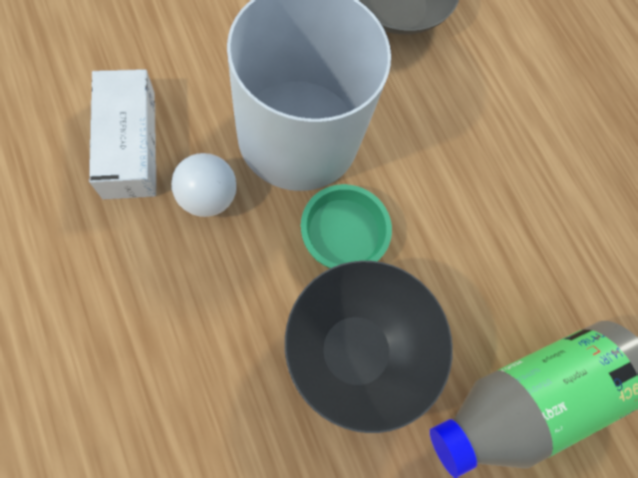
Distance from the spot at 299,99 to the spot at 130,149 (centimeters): 13.3
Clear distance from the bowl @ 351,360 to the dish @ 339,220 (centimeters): 1.0
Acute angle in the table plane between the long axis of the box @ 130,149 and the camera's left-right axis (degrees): 84
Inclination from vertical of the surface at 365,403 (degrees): 47
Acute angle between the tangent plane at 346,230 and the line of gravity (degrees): 90
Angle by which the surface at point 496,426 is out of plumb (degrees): 59
